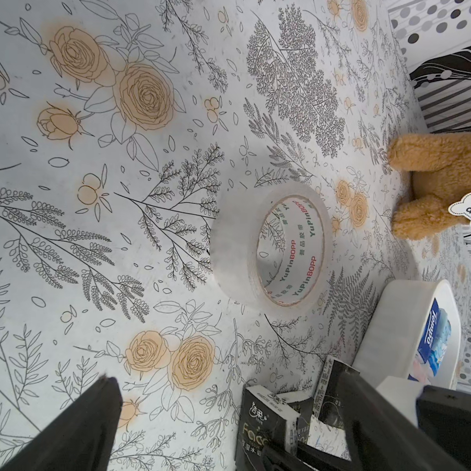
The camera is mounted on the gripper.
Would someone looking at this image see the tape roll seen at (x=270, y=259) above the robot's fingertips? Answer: yes
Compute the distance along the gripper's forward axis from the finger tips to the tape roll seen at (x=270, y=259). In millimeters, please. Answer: ~152 mm
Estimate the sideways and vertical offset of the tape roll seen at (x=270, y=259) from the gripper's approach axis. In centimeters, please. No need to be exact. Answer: right by 4 cm, down by 4 cm
